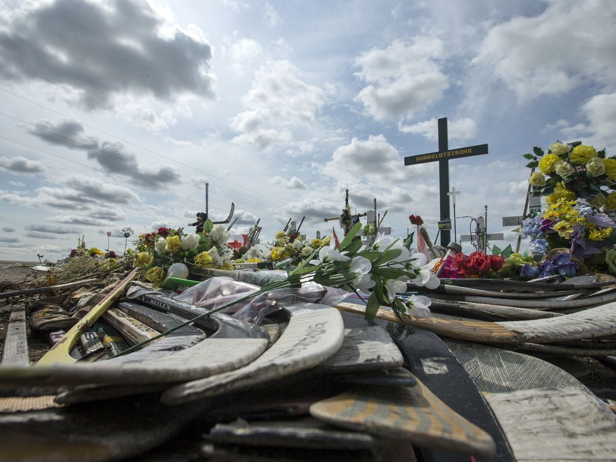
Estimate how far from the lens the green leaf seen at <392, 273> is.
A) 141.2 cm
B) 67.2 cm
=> B
